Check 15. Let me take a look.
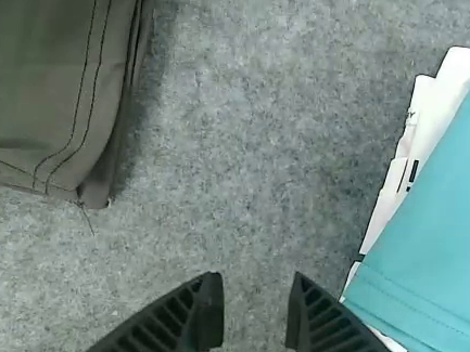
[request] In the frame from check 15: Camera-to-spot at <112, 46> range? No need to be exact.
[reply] approx. 25 centimeters
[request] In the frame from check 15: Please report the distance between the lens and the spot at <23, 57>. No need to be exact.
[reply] approx. 25 centimeters
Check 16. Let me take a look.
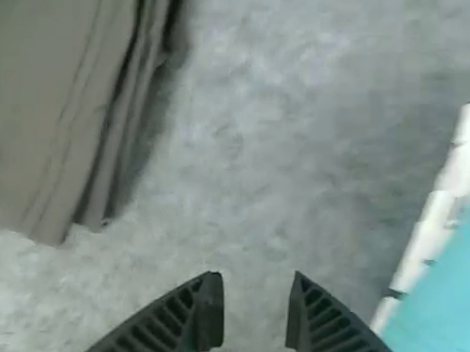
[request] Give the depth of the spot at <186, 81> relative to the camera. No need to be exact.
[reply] approx. 24 centimeters
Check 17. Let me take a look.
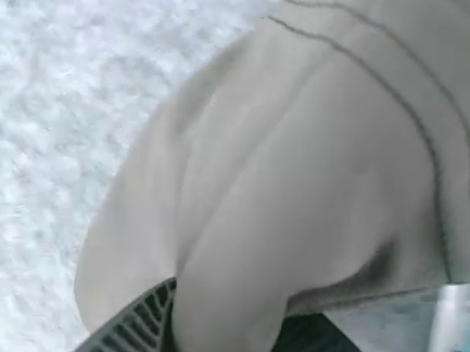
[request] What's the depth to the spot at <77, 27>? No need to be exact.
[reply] approx. 22 centimeters
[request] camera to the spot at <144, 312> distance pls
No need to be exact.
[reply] approx. 11 centimeters
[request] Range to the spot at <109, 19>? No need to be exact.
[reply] approx. 22 centimeters
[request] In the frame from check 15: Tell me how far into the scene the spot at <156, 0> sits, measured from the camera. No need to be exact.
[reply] approx. 26 centimeters
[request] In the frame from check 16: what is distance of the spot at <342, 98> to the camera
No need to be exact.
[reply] approx. 25 centimeters
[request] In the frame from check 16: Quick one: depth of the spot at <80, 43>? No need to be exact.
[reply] approx. 24 centimeters
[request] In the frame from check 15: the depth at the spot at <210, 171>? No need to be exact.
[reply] approx. 26 centimeters
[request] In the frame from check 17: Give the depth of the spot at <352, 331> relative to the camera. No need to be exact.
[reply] approx. 22 centimeters
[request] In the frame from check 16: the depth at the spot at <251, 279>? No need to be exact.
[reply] approx. 25 centimeters
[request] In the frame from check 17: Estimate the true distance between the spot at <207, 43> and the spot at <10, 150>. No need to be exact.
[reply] approx. 10 centimeters
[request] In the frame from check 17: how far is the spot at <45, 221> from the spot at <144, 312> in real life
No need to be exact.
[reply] approx. 13 centimeters
